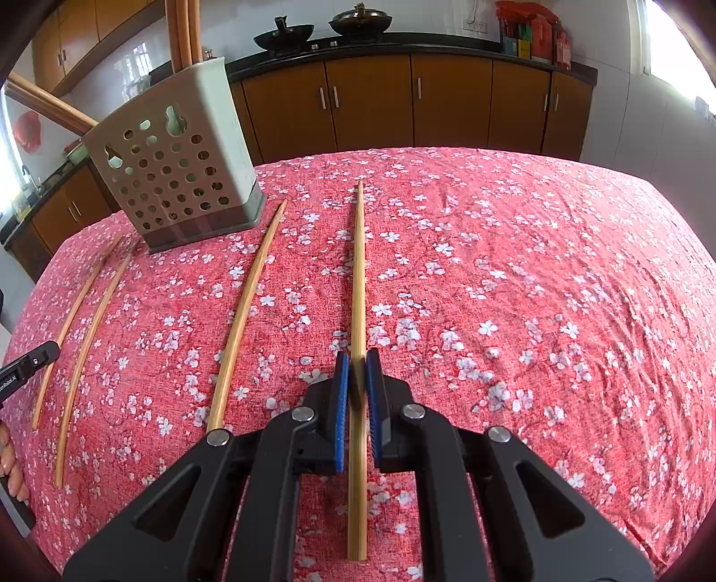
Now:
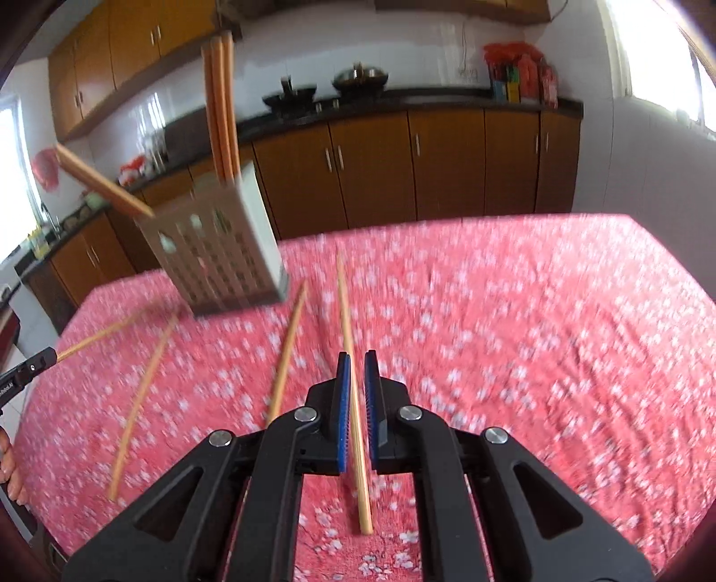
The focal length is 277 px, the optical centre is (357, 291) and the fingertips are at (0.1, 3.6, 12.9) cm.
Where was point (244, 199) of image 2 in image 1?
[203, 86]
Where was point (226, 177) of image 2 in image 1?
[183, 65]
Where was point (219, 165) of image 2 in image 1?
[176, 55]
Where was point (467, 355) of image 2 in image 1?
[502, 298]
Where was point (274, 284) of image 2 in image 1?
[241, 200]
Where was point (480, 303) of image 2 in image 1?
[510, 237]
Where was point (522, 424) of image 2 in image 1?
[577, 402]
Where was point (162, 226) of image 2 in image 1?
[108, 138]
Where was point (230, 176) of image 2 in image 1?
[188, 63]
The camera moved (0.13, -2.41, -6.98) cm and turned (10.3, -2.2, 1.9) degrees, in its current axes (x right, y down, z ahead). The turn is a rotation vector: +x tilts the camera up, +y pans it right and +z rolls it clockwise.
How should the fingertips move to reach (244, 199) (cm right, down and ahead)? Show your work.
Match in image 1: (203, 86)
Lens distortion: too large to triangulate
Estimated depth ≈ 21.6 cm
Right of the camera ≈ -9.8 cm
Down from the camera ≈ -7.9 cm
From the fingertips = (right, down, depth) − fingertips = (-9.8, -7.9, 21.6) − (0.1, 3.6, 12.9) = (-9.9, -11.5, 8.7) cm
Would closing now pinch that exact spot? no
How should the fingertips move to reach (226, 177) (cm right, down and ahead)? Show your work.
Match in image 1: (183, 65)
Lens distortion: too large to triangulate
Estimated depth ≈ 19.6 cm
Right of the camera ≈ -10.8 cm
Down from the camera ≈ -9.4 cm
From the fingertips = (right, down, depth) − fingertips = (-10.8, -9.4, 19.6) − (0.1, 3.6, 12.9) = (-10.9, -13.0, 6.7) cm
Would closing now pinch that exact spot? no
